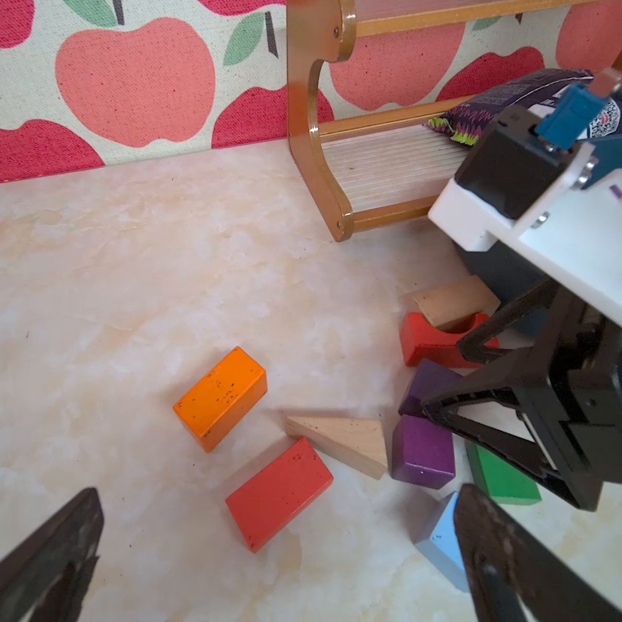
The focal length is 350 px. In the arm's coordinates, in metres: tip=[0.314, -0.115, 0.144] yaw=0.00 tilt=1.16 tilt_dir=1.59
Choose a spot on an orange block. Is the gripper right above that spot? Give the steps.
Orange block: at (221, 398)
Going straight down, the gripper lands at: (283, 557)
Offset right in the picture ≈ -0.038 m
Offset up in the picture ≈ 0.078 m
Picture right, in the arm's axes = (cos(yaw), sin(yaw)) = (cos(0.00), sin(0.00)) = (1.000, 0.000)
Picture up, in the arm's axes = (-sin(yaw), cos(yaw)) = (0.000, 1.000)
Move = offset right × picture right + offset up × picture up = -0.038 × (1.000, 0.000) + 0.078 × (0.000, 1.000) = (-0.038, 0.078) m
Goal = tip + move = (0.314, -0.115) + (-0.038, 0.078) = (0.276, -0.037) m
Distance to move = √((-0.038)² + 0.078²) = 0.087 m
Lined up (within 0.02 m)? 0.087 ≥ 0.02, so no
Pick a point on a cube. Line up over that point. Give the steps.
Cube: at (423, 452)
Going straight down, the gripper lands at: (283, 557)
Offset right in the picture ≈ 0.081 m
Offset up in the picture ≈ 0.043 m
Picture right, in the arm's axes = (cos(yaw), sin(yaw)) = (cos(0.00), sin(0.00)) = (1.000, 0.000)
Picture up, in the arm's axes = (-sin(yaw), cos(yaw)) = (0.000, 1.000)
Move = offset right × picture right + offset up × picture up = 0.081 × (1.000, 0.000) + 0.043 × (0.000, 1.000) = (0.081, 0.043) m
Goal = tip + move = (0.314, -0.115) + (0.081, 0.043) = (0.395, -0.072) m
Distance to move = √(0.081² + 0.043²) = 0.092 m
Lined up before the move (within 0.02 m)? 0.092 ≥ 0.02, so no
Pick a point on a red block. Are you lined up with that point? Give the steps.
Red block: at (277, 492)
Going straight down, the gripper lands at: (283, 557)
Offset right in the picture ≈ -0.003 m
Offset up in the picture ≈ 0.028 m
Picture right, in the arm's axes = (cos(yaw), sin(yaw)) = (cos(0.00), sin(0.00)) = (1.000, 0.000)
Picture up, in the arm's axes = (-sin(yaw), cos(yaw)) = (0.000, 1.000)
Move = offset right × picture right + offset up × picture up = -0.003 × (1.000, 0.000) + 0.028 × (0.000, 1.000) = (-0.003, 0.028) m
Goal = tip + move = (0.314, -0.115) + (-0.003, 0.028) = (0.311, -0.087) m
Distance to move = √((-0.003)² + 0.028²) = 0.028 m
Lined up (within 0.02 m)? 0.028 ≥ 0.02, so no
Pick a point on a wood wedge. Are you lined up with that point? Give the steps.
Wood wedge: at (343, 445)
Going straight down, the gripper lands at: (283, 557)
Offset right in the picture ≈ 0.037 m
Offset up in the picture ≈ 0.049 m
Picture right, in the arm's axes = (cos(yaw), sin(yaw)) = (cos(0.00), sin(0.00)) = (1.000, 0.000)
Picture up, in the arm's axes = (-sin(yaw), cos(yaw)) = (0.000, 1.000)
Move = offset right × picture right + offset up × picture up = 0.037 × (1.000, 0.000) + 0.049 × (0.000, 1.000) = (0.037, 0.049) m
Goal = tip + move = (0.314, -0.115) + (0.037, 0.049) = (0.351, -0.066) m
Distance to move = √(0.037² + 0.049²) = 0.061 m
Lined up (within 0.02 m)? 0.061 ≥ 0.02, so no
